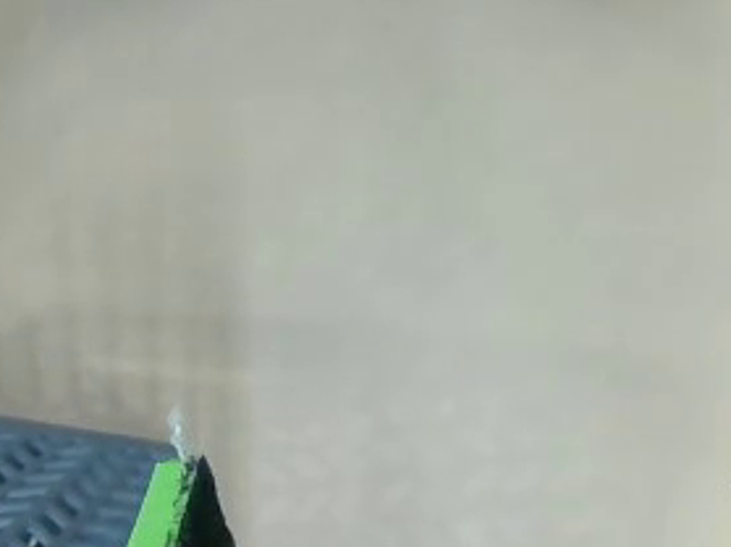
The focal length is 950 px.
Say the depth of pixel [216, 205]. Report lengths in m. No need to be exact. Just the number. 0.31
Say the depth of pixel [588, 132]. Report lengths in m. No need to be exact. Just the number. 0.28
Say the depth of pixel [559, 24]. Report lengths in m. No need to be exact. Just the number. 0.27
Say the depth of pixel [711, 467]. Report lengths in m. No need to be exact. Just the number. 0.30
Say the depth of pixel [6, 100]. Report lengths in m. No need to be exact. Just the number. 0.31
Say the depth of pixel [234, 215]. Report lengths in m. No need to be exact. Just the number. 0.31
